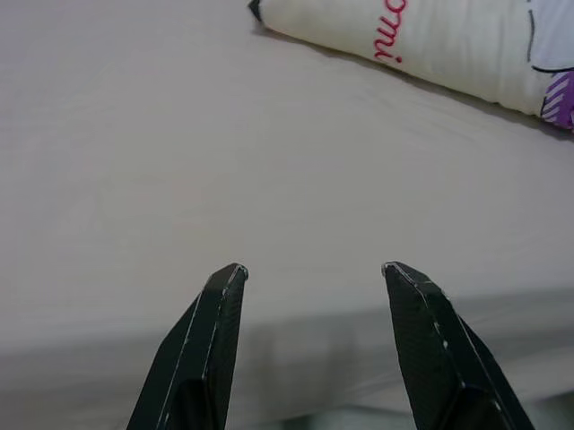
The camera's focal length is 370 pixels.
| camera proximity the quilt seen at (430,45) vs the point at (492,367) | The point at (492,367) |
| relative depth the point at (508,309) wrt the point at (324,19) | -5.2 inches |
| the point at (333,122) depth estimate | 13.5 inches |
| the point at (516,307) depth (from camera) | 10.0 inches |
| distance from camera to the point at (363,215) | 11.0 inches |
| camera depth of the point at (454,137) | 12.6 inches |
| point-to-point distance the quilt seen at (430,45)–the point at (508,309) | 9.4 inches |
